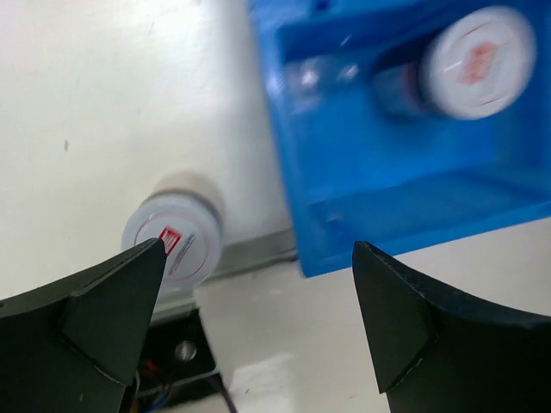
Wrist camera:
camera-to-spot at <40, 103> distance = 25.5 centimetres
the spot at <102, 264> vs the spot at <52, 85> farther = the spot at <52, 85>
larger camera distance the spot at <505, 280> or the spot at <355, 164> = the spot at <505, 280>
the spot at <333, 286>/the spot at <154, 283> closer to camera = the spot at <154, 283>
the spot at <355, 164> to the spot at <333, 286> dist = 11.9 centimetres
